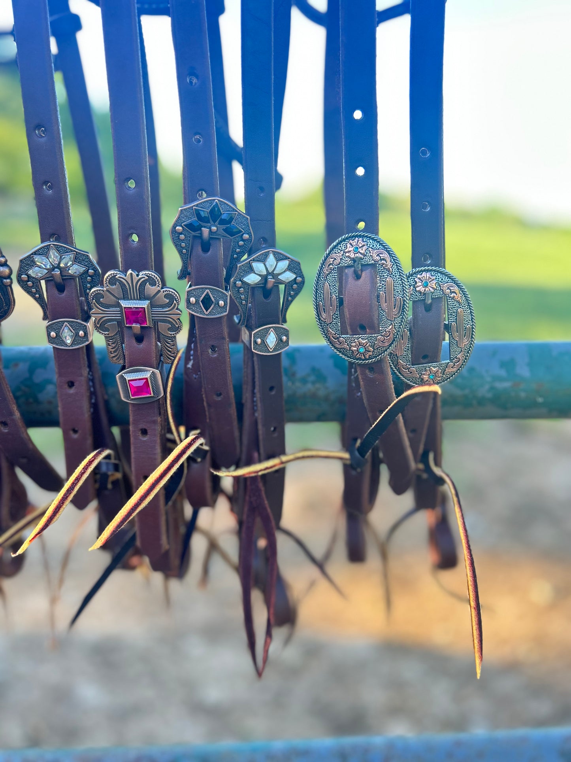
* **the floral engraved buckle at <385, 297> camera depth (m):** 0.398
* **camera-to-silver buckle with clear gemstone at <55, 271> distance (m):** 0.394
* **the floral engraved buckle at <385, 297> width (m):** 0.048
